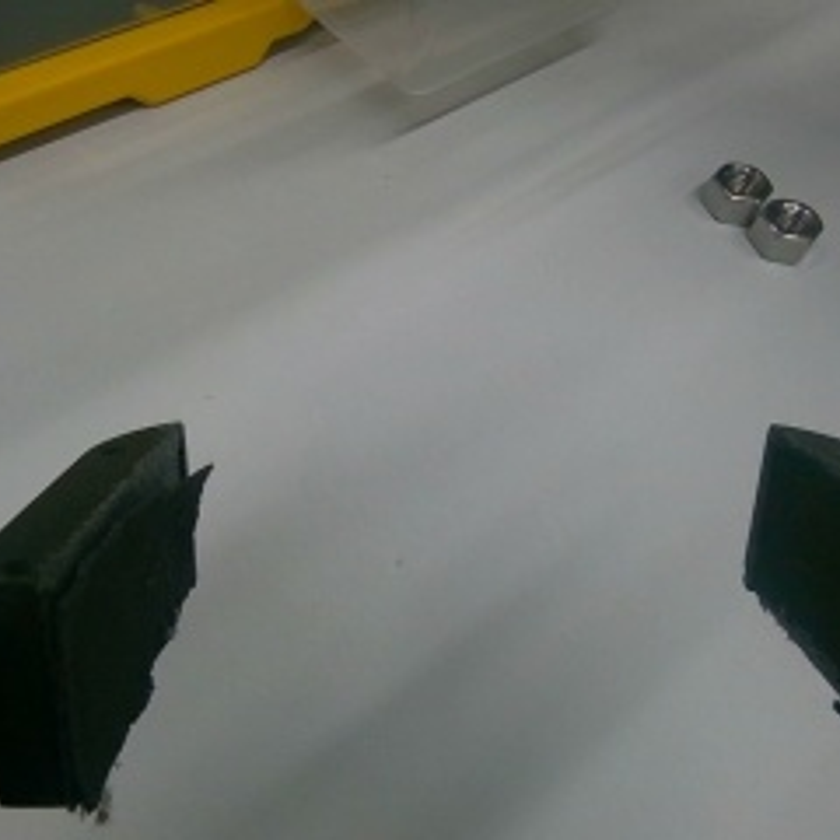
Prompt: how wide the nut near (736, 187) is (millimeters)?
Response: 24 millimeters.

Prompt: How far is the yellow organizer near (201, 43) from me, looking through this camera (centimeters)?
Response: 29.7 centimeters.

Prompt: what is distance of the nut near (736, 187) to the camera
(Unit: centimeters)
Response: 28.7 centimeters.

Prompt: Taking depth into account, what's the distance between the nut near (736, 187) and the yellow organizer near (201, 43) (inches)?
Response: 8.4 inches.

